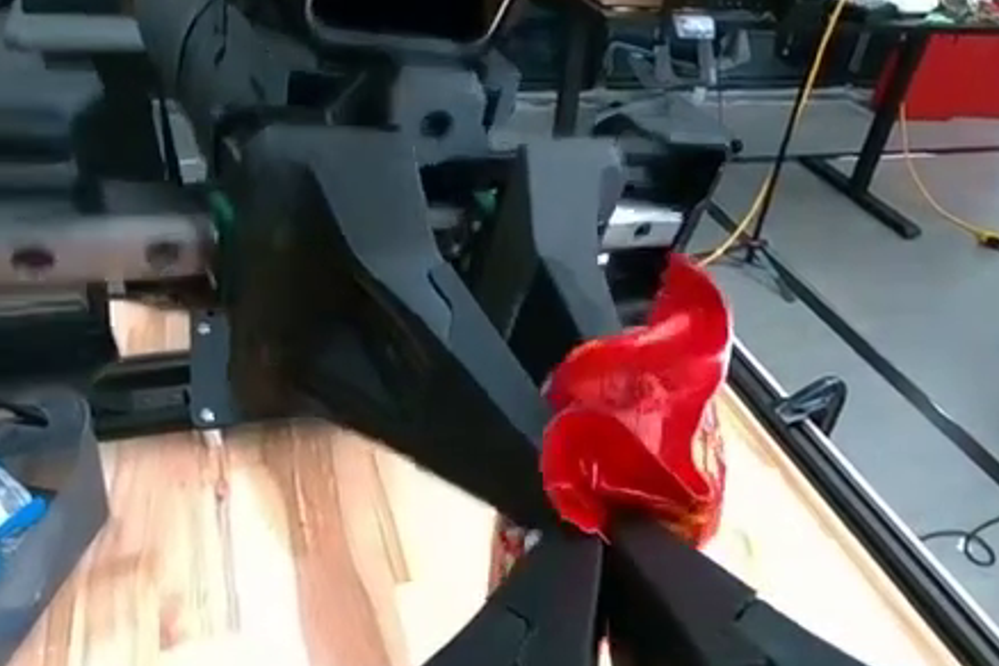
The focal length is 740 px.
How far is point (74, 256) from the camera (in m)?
0.126
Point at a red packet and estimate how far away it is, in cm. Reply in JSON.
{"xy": [632, 439], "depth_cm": 10.5}
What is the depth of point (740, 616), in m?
0.070
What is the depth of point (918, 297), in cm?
258.8
